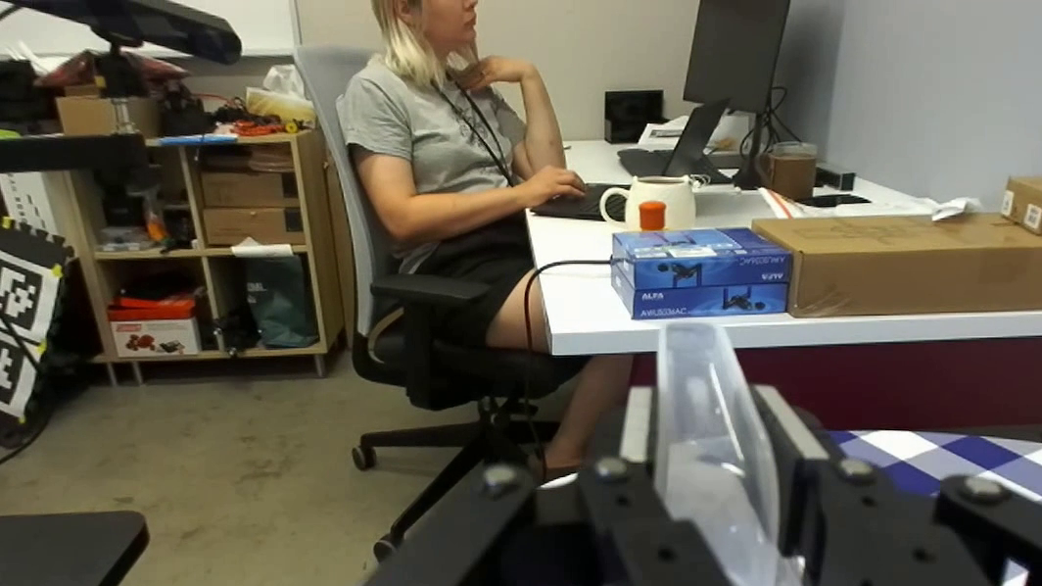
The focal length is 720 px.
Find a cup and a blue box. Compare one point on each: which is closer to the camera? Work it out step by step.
Cup: at (792, 158), depth ≈ 137.2 cm
Blue box: at (675, 258), depth ≈ 82.0 cm
Comparison: 82.0 < 137.2
Answer: blue box
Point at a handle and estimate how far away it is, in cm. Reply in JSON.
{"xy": [605, 207], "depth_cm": 115.9}
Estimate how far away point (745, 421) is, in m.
0.159
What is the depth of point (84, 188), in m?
1.942
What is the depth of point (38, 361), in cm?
180.1
